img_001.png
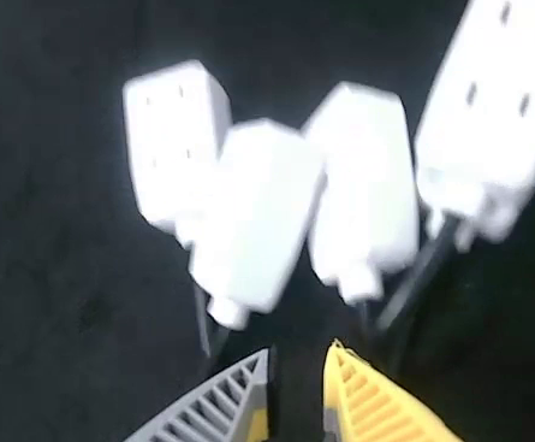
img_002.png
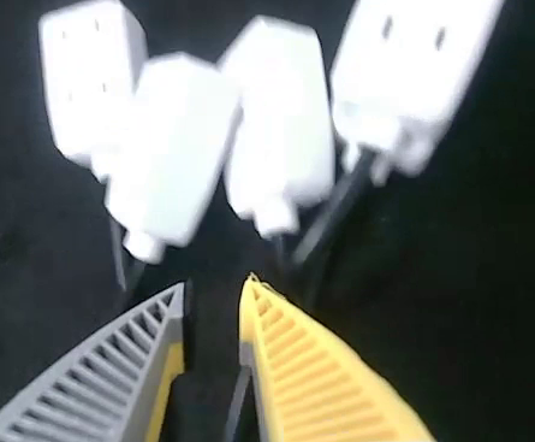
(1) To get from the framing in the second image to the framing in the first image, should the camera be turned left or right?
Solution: Left
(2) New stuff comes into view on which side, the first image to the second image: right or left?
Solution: Right
